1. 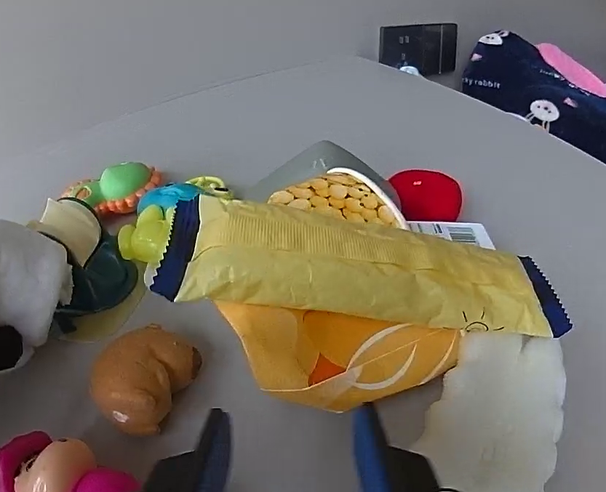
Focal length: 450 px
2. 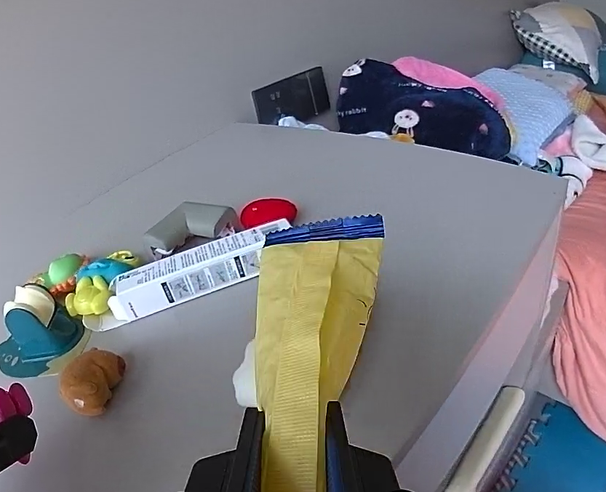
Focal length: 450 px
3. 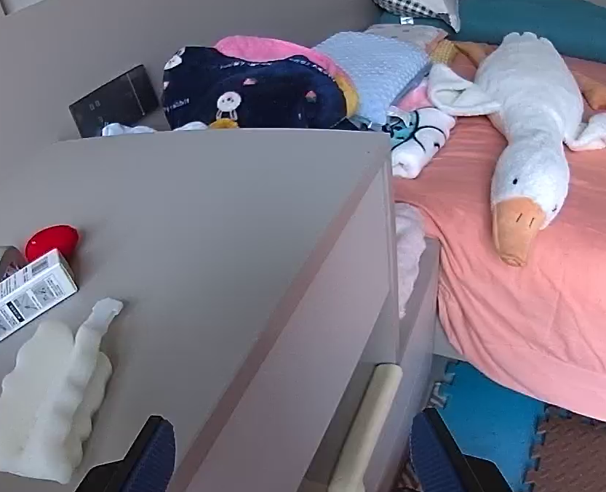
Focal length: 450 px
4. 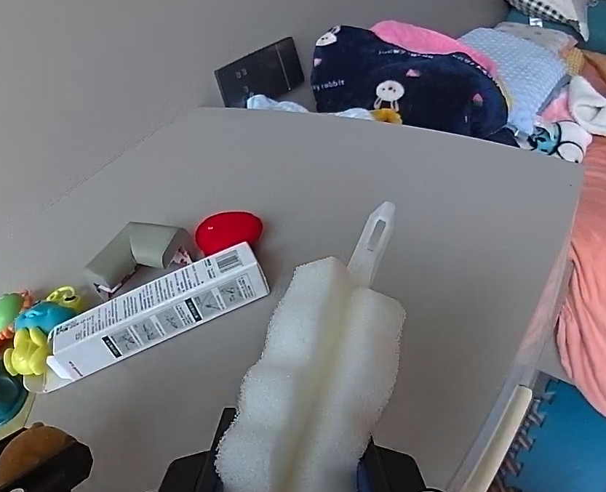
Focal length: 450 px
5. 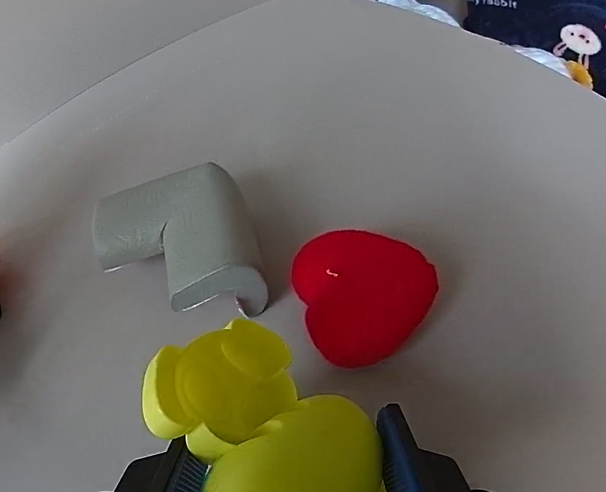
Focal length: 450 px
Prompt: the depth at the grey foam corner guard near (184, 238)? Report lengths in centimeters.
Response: 15.0

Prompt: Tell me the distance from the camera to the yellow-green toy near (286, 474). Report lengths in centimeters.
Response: 8.5

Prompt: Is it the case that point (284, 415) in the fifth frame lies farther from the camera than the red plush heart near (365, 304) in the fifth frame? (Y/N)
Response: N

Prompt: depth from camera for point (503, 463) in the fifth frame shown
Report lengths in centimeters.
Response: 11.5

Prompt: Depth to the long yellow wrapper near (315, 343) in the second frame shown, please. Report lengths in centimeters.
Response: 13.4

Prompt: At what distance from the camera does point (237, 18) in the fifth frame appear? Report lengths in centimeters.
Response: 35.4

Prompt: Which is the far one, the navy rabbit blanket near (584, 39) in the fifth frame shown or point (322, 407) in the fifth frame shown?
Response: navy rabbit blanket near (584, 39) in the fifth frame shown

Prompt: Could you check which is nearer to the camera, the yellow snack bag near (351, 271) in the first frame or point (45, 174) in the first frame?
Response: yellow snack bag near (351, 271) in the first frame

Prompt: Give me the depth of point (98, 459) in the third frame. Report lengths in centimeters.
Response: 17.7

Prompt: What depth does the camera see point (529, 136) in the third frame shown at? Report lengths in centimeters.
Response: 73.9

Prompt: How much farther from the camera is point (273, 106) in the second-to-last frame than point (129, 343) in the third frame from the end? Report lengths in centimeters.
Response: 43.1

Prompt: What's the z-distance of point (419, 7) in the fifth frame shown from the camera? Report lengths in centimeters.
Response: 43.0

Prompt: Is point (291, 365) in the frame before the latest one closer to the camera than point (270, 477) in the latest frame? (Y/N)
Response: N

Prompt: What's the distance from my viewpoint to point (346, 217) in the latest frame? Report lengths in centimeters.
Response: 18.7

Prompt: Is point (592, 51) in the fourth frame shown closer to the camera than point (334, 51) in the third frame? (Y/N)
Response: N

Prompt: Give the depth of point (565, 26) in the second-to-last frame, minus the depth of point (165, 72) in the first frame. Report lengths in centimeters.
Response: 91.6

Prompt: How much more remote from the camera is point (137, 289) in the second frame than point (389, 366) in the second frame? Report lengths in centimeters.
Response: 6.4

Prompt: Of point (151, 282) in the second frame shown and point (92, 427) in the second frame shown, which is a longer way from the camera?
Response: point (151, 282) in the second frame shown

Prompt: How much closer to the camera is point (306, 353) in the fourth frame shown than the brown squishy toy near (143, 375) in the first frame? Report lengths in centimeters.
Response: 4.1

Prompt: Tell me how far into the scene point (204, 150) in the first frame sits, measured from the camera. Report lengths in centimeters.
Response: 34.8

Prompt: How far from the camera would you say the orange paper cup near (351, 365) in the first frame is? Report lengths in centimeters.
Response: 14.9

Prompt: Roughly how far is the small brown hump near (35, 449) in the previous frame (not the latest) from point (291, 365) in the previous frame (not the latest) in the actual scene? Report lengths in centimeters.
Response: 12.3

